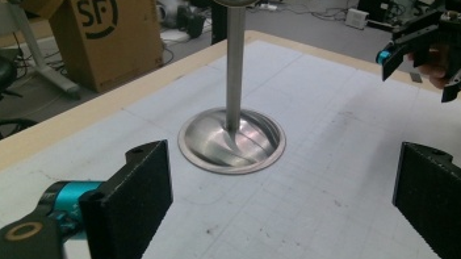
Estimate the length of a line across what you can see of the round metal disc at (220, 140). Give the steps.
Real size ≈ 14.3 cm
Opposite edges: (179, 138), (283, 144)
Size in pixels = √((283 - 179)² + (144 - 138)²) = 104 px
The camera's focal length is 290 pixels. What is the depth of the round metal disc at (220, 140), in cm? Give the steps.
Distance from the camera = focal length · real size / size in pixels = 290 · 14.3 / 104 = 39.9 cm
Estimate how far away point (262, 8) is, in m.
3.101
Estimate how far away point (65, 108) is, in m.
1.477
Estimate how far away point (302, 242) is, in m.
0.283
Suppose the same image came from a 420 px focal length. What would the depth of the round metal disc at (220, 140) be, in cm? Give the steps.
Distance from the camera = focal length · real size / size in pixels = 420 · 14.3 / 104 = 57.8 cm
